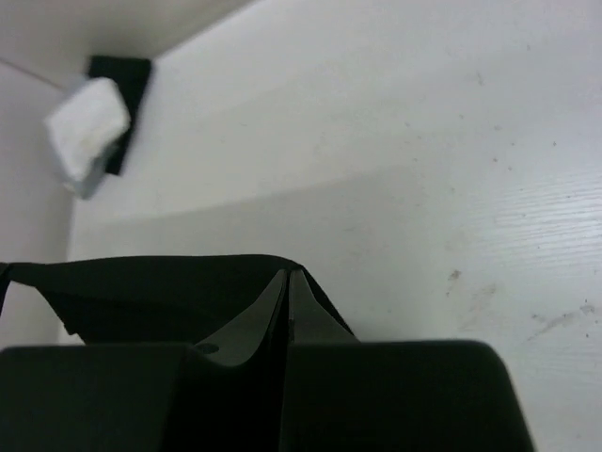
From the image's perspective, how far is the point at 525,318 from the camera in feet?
0.97

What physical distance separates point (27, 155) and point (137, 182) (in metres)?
0.32

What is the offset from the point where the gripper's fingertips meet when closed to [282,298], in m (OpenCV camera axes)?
(-0.001, 0.002, -0.037)

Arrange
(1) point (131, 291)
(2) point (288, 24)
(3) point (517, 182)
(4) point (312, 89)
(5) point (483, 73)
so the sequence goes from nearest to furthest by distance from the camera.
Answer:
(1) point (131, 291) < (3) point (517, 182) < (5) point (483, 73) < (4) point (312, 89) < (2) point (288, 24)

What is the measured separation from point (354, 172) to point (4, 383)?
1.281 feet

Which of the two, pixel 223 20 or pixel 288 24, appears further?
pixel 223 20

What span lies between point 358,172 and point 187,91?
35.8cm

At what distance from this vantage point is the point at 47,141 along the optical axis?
0.79 meters

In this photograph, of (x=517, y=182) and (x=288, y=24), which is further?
(x=288, y=24)

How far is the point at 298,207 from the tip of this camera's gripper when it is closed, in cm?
29.3

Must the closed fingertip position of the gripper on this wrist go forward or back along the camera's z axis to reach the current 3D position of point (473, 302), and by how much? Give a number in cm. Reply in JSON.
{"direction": "forward", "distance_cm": 17.1}

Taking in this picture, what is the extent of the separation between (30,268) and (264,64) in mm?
378

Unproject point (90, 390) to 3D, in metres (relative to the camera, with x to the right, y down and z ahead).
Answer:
(-0.018, 0.014, 0.031)

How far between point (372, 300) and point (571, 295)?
0.17 metres

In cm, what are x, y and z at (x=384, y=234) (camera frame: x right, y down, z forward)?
(8.3, 0.5, 37.5)

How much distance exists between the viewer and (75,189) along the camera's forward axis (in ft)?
2.32

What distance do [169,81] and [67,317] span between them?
0.45 metres

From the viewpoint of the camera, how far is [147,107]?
0.66 m

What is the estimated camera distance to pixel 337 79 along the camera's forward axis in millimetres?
440

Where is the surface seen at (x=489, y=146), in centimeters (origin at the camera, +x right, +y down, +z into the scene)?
(17.0, -7.5, 33.4)

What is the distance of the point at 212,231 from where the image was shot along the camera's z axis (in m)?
0.51

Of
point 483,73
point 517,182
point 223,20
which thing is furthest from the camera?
point 223,20

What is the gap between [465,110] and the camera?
1.154ft

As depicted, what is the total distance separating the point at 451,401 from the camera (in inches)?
1.19

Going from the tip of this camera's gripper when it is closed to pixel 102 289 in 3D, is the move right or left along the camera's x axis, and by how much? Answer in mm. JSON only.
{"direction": "left", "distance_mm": 155}

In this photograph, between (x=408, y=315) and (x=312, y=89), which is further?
(x=312, y=89)

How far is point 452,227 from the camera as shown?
1.115 feet
